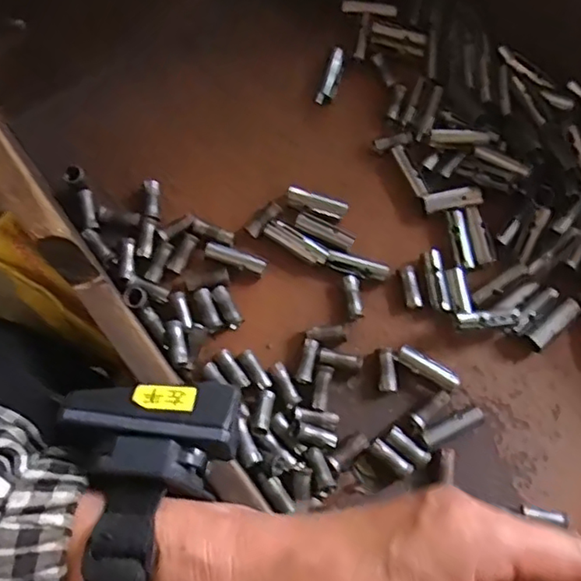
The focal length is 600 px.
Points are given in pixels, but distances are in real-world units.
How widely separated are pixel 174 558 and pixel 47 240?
153 mm

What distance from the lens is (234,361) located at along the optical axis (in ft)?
1.117

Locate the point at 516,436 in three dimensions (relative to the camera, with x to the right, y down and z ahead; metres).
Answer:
(0.130, 0.084, 0.345)

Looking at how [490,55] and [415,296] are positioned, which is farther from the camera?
[490,55]

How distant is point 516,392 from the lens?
13.85 inches

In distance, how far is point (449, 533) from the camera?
203 mm

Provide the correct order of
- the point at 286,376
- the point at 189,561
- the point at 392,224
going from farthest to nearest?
the point at 392,224 → the point at 286,376 → the point at 189,561

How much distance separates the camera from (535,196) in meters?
0.354

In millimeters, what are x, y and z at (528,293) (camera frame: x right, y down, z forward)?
(141, 2, 356)

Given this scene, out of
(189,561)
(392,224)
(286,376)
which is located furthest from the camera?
(392,224)

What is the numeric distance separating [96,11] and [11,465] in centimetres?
25.5

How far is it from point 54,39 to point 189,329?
7.17 inches

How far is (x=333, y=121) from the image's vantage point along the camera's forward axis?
394mm

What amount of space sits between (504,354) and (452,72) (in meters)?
0.186

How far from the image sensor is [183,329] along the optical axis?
1.109 ft

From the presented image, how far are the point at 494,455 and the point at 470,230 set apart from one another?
0.133 metres

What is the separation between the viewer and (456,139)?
0.370m

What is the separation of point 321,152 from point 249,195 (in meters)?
0.055

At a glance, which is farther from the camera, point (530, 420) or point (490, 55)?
point (490, 55)

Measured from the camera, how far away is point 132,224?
1.188 ft

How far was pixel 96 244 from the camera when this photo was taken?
354 mm

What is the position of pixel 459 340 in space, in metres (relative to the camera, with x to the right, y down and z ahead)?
(0.101, 0.030, 0.357)
